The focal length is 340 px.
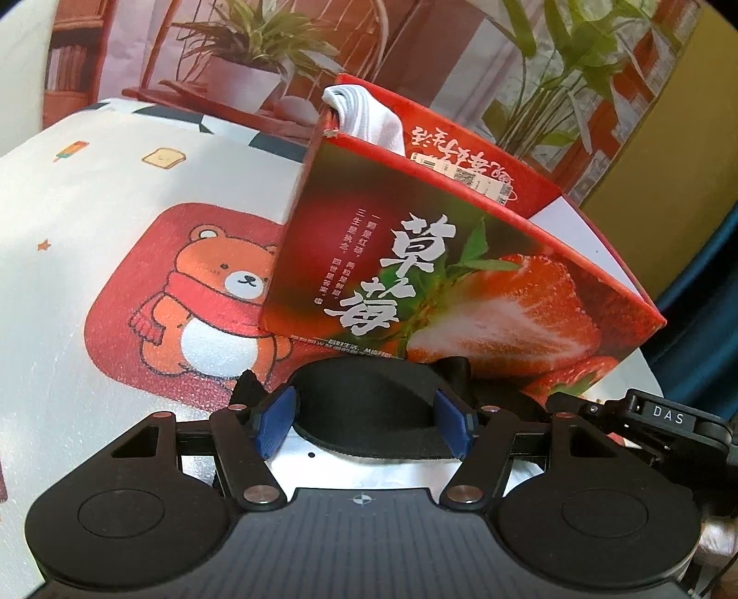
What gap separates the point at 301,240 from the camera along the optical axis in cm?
15.5

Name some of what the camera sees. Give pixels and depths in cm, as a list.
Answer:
- white cloth [369,118]: 14.4 cm
- strawberry box [461,295]: 18.1 cm

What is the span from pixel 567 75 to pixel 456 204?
568mm

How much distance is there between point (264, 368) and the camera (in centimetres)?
18.6

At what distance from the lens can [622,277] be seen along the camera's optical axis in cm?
25.9

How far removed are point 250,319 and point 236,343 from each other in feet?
0.07

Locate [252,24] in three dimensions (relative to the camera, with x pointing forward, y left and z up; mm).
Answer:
(392, 180, 462)

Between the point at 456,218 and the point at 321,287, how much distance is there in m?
0.08

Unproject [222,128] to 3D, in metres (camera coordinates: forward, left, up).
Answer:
(0.382, 0.187, 0.238)

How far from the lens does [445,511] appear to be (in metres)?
0.06

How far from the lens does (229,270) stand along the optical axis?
0.22 metres

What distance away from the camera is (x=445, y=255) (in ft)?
0.53

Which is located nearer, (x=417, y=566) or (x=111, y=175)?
(x=417, y=566)

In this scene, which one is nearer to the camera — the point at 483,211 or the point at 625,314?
the point at 483,211

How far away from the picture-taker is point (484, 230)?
0.15 meters

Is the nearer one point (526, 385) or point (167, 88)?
point (526, 385)

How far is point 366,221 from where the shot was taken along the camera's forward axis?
14.9 cm

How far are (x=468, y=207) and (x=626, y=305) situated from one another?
15.1cm
